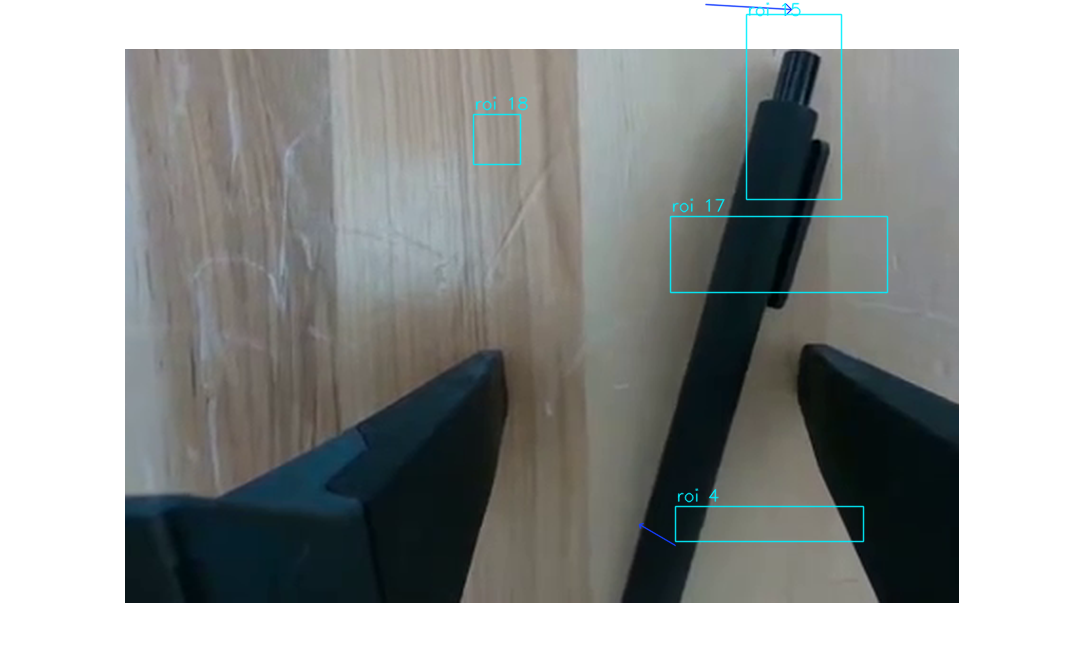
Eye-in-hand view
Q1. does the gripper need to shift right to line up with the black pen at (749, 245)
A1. Yes

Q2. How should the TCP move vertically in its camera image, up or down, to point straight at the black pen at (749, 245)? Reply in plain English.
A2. To line up on the black pen at (749, 245), the camera view shows the gripper should go up.

